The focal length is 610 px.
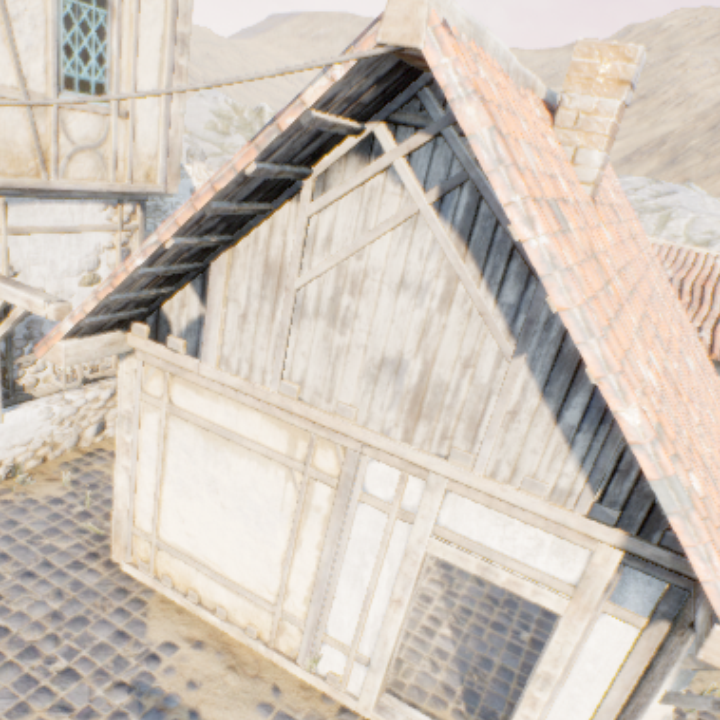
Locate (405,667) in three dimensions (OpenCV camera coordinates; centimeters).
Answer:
(53, 359, 671)

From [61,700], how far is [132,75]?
26.0ft

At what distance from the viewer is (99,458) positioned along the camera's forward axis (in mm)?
9448

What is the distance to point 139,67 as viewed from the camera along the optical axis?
8.86m

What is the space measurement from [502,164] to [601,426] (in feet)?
6.32

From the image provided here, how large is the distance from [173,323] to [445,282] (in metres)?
2.74

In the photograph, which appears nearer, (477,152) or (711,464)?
(477,152)

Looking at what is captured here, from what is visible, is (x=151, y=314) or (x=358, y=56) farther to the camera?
(x=151, y=314)

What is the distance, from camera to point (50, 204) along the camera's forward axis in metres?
8.30

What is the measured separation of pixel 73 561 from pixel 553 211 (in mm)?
6615

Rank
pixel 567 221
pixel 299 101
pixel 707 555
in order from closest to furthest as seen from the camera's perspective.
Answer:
pixel 707 555 < pixel 299 101 < pixel 567 221

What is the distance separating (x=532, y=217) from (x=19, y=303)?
6.15 metres

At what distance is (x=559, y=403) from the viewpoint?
4.44 m

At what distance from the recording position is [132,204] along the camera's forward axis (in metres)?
9.63

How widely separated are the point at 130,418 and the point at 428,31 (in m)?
4.83

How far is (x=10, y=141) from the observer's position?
737 centimetres

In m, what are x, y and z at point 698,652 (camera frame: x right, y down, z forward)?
(1.99, 1.75, 3.57)

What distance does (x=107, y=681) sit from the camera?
5.58m

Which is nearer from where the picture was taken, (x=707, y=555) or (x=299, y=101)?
(x=707, y=555)

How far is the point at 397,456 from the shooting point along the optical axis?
5066mm

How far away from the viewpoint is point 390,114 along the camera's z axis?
4.60 m

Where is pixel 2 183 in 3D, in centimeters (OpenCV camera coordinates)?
(-432, -209, 735)

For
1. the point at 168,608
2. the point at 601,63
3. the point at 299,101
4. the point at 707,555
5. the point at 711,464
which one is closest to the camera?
the point at 707,555
